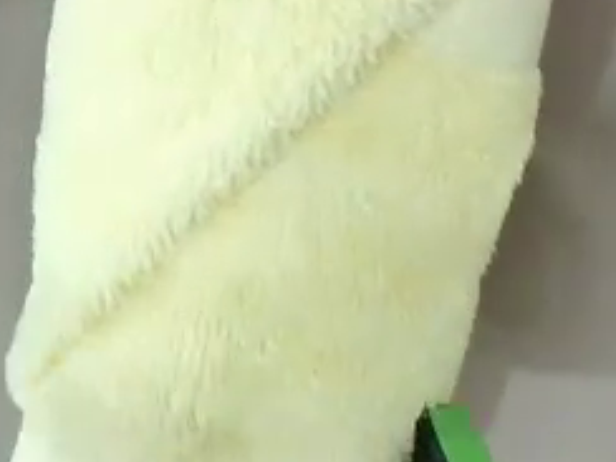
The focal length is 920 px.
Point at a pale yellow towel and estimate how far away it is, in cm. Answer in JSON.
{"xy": [263, 228], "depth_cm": 12.0}
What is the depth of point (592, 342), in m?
0.17
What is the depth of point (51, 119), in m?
0.13
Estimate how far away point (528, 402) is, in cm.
17.5
